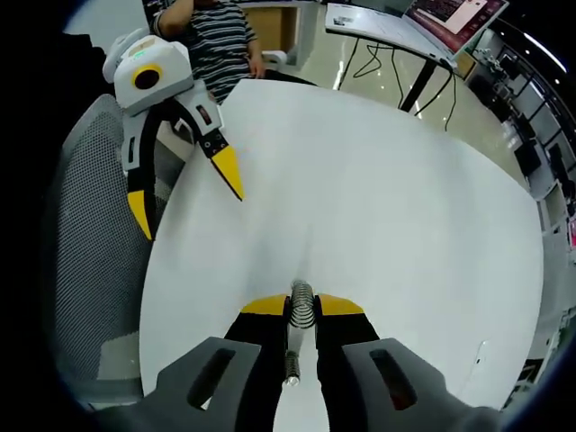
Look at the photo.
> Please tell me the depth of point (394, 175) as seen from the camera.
Approximately 25.2 cm
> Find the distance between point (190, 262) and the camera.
Approximately 20.0 cm
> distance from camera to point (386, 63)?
Approximately 168.1 cm
